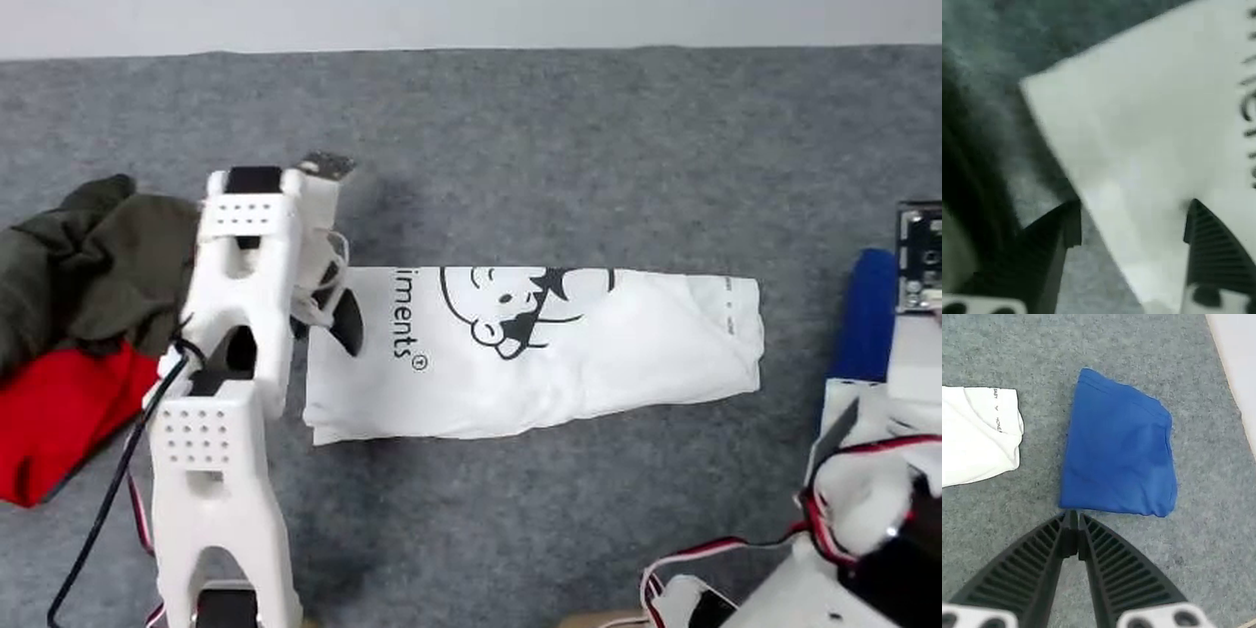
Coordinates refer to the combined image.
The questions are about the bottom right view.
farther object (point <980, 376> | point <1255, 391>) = point <1255, 391>
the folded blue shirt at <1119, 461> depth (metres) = 0.36
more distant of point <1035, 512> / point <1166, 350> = point <1166, 350>
